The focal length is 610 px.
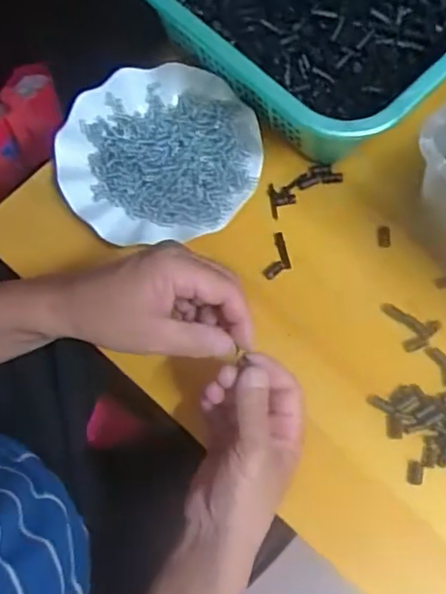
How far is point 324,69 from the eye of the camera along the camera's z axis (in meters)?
0.55

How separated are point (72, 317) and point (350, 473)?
256 millimetres

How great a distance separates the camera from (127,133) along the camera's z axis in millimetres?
581

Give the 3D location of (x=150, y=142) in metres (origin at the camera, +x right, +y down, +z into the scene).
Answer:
(-0.067, -0.142, 0.570)

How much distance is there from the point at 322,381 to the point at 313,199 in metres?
0.17

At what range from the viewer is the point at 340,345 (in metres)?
0.52

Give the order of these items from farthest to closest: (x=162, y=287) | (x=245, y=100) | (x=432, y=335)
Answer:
(x=245, y=100), (x=432, y=335), (x=162, y=287)

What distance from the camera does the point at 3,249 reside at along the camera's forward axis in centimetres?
56.4

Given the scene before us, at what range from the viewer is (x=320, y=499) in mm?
482

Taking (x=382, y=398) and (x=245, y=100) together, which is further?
(x=245, y=100)

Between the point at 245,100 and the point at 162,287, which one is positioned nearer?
the point at 162,287

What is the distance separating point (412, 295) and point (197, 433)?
221 millimetres

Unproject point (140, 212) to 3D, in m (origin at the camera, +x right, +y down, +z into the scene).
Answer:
(-0.073, -0.075, 0.550)

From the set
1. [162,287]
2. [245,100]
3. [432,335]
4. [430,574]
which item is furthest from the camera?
[245,100]

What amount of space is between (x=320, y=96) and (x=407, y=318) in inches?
8.32

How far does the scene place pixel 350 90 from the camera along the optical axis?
550 mm

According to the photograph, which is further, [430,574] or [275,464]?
[430,574]

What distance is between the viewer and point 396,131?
559mm

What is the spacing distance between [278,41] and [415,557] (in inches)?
18.08

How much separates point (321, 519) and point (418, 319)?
188 millimetres

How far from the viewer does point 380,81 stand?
0.55 metres

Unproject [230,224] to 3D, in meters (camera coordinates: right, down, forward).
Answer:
(0.007, -0.065, 0.549)

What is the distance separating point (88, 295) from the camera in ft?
1.31
